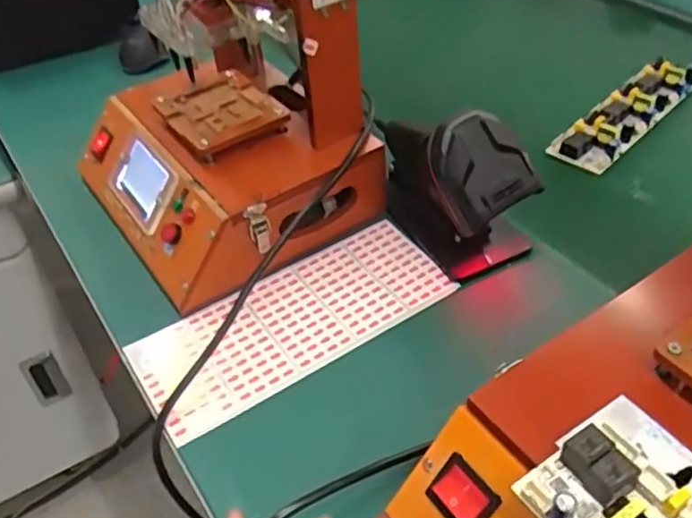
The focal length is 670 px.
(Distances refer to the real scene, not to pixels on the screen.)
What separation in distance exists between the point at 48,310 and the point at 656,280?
33.90 inches

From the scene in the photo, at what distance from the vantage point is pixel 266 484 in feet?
1.648

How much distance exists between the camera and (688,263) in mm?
419

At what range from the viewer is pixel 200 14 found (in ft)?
1.729

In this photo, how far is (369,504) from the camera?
433 millimetres

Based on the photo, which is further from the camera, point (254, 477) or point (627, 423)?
point (254, 477)

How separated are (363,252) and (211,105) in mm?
196

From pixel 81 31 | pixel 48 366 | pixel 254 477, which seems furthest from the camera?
pixel 48 366

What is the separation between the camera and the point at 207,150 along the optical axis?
55.9 centimetres

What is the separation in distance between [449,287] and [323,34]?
224mm

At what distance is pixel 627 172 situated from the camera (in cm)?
66.7

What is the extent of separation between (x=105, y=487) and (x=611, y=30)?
123.1 centimetres

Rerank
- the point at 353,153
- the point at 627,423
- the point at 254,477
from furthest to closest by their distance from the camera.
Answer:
the point at 353,153, the point at 254,477, the point at 627,423

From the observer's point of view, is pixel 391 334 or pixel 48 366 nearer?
pixel 391 334

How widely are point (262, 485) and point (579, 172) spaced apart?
0.429 m

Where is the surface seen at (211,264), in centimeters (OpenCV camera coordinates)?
(-10.7, 0.4, 53.1)

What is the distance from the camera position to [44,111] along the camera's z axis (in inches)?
36.56

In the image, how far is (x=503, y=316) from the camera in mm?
566

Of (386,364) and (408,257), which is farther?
(408,257)

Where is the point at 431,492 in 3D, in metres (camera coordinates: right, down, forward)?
(0.047, 0.129, 0.368)

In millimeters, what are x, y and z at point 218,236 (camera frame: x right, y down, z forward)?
(-99, -17, 524)

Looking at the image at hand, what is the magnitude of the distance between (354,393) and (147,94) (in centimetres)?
35.1

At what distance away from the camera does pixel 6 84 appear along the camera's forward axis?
0.890 meters
